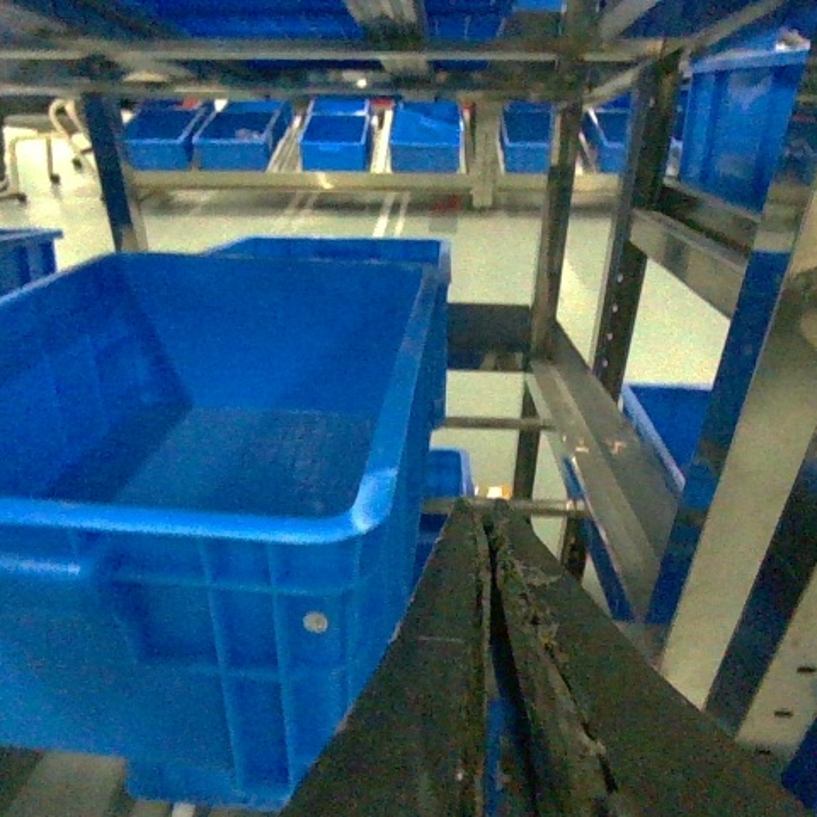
Query: Figure out the distance from the fingertips to the large dark blue crate at (220, 535). I need it in m. Leave out the unit.
Result: 0.164
